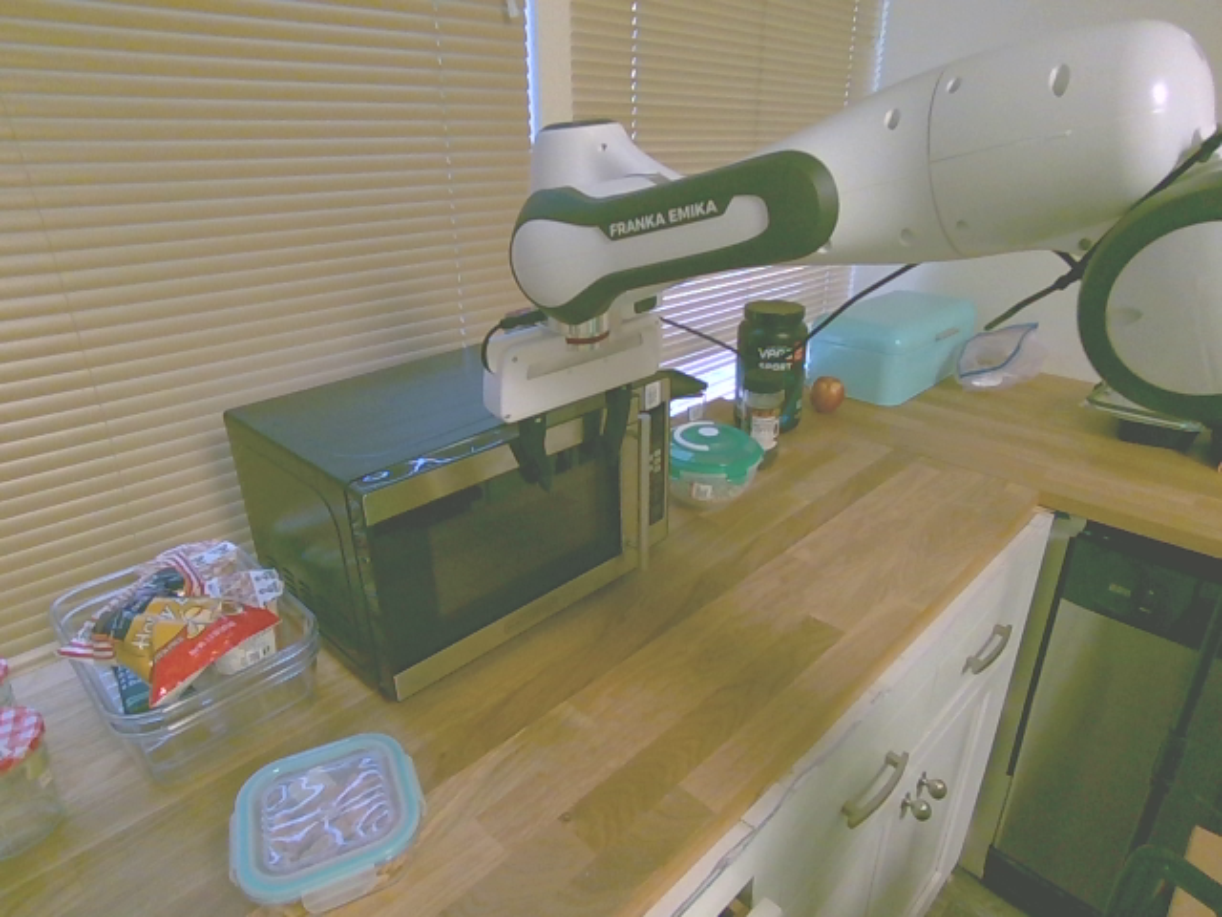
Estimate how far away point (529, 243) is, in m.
0.54
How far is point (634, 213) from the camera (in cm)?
49.1
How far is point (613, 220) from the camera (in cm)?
50.2
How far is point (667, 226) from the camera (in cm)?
48.1
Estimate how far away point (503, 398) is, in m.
0.69
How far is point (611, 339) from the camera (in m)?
0.75
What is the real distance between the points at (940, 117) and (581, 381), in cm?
40.8
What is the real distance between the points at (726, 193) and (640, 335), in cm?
32.4
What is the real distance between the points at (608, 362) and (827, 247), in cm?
33.6
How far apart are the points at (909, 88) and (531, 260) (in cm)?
26.2
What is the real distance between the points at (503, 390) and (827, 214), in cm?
34.8
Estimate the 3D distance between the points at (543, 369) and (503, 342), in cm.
4.8
